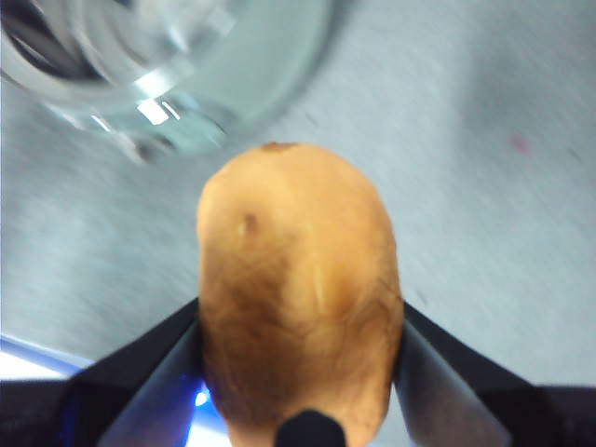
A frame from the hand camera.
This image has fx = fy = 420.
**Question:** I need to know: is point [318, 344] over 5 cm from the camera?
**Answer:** yes

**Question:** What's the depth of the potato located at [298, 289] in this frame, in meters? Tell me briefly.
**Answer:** The distance between the lens and the potato located at [298, 289] is 0.083 m.

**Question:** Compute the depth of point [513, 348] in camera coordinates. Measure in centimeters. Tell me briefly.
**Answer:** The range from the camera to point [513, 348] is 31.7 cm.

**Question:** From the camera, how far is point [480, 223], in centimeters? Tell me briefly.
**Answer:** The depth of point [480, 223] is 32.2 cm.

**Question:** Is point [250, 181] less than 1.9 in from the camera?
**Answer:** no

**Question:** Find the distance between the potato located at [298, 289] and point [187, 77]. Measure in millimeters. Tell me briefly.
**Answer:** Straight-line distance, the potato located at [298, 289] to point [187, 77]: 199 mm.

